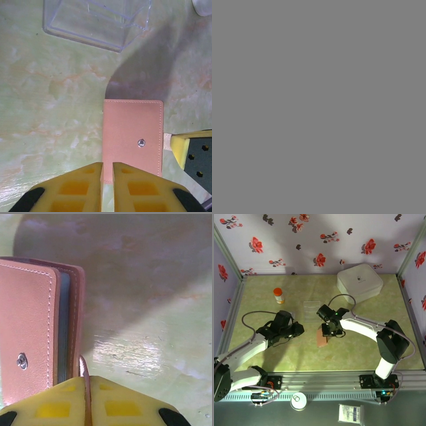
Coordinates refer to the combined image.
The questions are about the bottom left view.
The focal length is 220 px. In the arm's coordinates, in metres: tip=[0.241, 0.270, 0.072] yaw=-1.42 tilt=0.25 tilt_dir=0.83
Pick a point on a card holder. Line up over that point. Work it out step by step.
Card holder: pixel (35, 327)
Spot straight below the gripper: (100, 334)
Error right in the picture: about -0.025 m
Error up in the picture: about 0.024 m
Picture right, in the arm's axes = (cos(yaw), sin(yaw)) = (cos(-1.42), sin(-1.42)) = (0.150, -0.989)
Picture up, in the arm's axes = (-sin(yaw), cos(yaw)) = (0.989, 0.150)
Move = error right * picture right + error up * picture up = -0.025 * (0.150, -0.989) + 0.024 * (0.989, 0.150) = (0.020, 0.028) m
Goal = tip + move = (0.241, 0.270) + (0.020, 0.028) = (0.261, 0.298) m
Length of the move = sqrt(0.020^2 + 0.028^2) = 0.034 m
Already lined up (within 0.02 m)? 0.034 >= 0.02, so no
